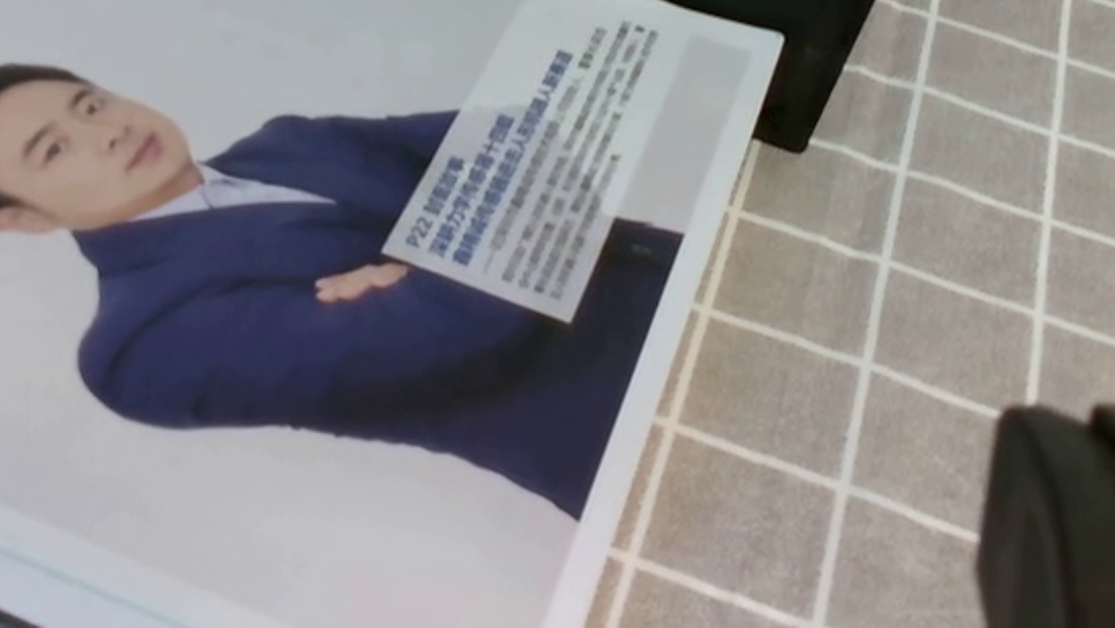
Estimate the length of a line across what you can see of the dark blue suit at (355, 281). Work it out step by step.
Real span ~ 13.5 cm
Endpoints: (109, 228), (643, 343)
Span in the image = sqrt((643 - 109)**2 + (343 - 228)**2) = 546 px
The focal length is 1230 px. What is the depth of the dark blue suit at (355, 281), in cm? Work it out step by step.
Distance = focal length * real span / span in the image = 1230 * 13.5 / 546 = 30.4 cm
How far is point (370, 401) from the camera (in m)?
0.288
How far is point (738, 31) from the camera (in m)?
0.368
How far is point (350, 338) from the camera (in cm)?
29.7
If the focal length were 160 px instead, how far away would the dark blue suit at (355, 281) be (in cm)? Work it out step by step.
Distance = focal length * real span / span in the image = 160 * 13.5 / 546 = 4.0 cm
